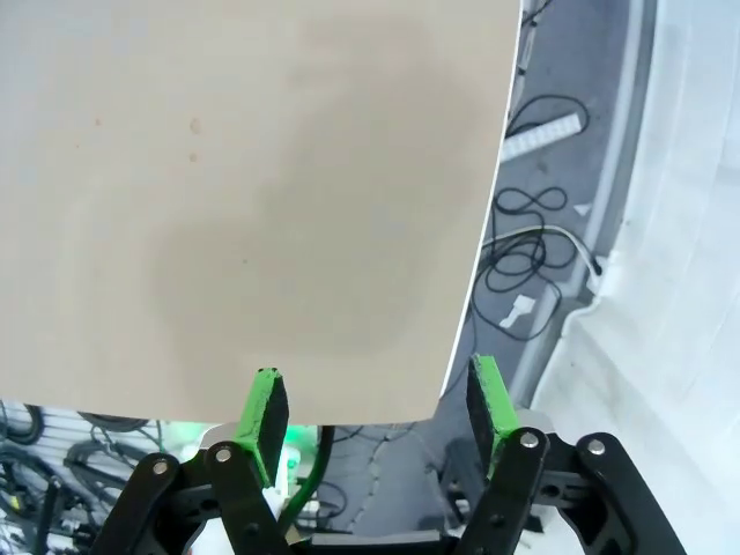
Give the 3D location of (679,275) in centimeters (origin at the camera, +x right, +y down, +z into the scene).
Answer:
(95.0, -3.0, 104.7)

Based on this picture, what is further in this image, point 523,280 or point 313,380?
point 523,280

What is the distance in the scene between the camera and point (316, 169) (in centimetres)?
28.8

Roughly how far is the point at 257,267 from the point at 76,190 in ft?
0.525

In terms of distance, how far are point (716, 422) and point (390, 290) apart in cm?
112.7

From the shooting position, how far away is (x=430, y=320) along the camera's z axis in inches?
14.37

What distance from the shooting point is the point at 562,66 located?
1122 mm

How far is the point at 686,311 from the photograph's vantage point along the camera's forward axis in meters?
1.016

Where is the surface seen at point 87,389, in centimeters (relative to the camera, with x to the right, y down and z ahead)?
(-28.8, 10.5, 34.9)

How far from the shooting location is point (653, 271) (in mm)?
1154

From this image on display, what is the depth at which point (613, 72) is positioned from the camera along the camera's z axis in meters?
1.128

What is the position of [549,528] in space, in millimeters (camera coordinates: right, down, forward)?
(732, 996, 1406)

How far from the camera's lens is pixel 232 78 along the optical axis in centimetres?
24.7

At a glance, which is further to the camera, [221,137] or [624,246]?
[624,246]

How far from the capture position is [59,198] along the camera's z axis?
261 mm

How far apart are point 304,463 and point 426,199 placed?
495 millimetres

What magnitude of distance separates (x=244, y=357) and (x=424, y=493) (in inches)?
74.34

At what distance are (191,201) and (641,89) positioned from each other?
1.465 m

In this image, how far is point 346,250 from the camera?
32.2 centimetres

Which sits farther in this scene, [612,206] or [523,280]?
[523,280]

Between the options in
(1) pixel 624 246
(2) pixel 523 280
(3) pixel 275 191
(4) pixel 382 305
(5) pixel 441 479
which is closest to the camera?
(3) pixel 275 191

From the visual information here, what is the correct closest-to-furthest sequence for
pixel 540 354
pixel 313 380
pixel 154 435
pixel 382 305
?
pixel 382 305 → pixel 313 380 → pixel 154 435 → pixel 540 354

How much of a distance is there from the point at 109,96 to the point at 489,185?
29.4 cm
